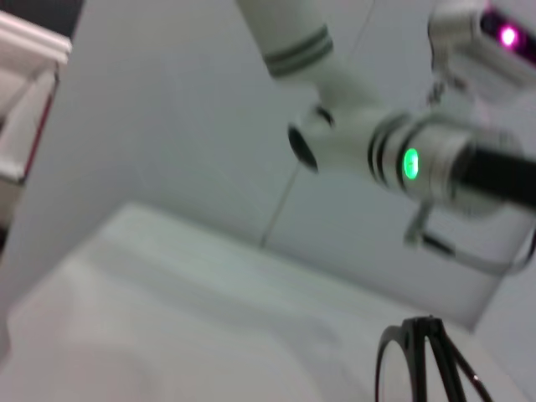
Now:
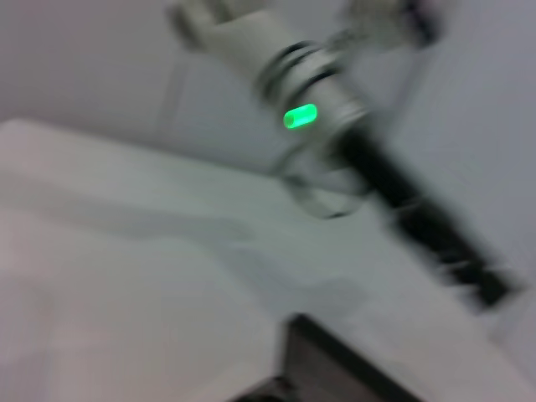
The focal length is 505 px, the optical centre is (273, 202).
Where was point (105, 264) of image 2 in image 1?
[210, 370]
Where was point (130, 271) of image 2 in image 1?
[233, 384]
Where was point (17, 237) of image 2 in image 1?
[132, 325]
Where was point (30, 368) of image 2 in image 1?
out of view
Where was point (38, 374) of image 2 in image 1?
out of view
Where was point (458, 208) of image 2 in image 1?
out of view
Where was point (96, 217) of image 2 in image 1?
[207, 318]
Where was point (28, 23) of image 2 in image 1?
[180, 128]
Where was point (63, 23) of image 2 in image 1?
[210, 132]
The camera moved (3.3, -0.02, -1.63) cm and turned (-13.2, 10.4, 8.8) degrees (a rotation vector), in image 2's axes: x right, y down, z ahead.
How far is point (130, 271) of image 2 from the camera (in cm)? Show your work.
Same point in image 1: (233, 384)
Lens distortion: small
Corrected for the turn = (233, 384) rotated by (13.2, -10.4, -8.8) degrees = (162, 274)
Disparity in x = 162 − 130 = 32 px
Pixels from centre = 162 − 273 = -111 px
Depth = (focal length × move right − pixels from centre × move ahead) ÷ disparity = (505 × 3.3 − (-111) × (-1.63)) ÷ 32 = (1666.5 − 180.93) ÷ 32 = 1485.57 ÷ 32 = 46.4 cm
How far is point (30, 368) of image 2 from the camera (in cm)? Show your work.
Same point in image 1: out of view, so can't triangulate
Estimated depth ≈ 33.1 cm
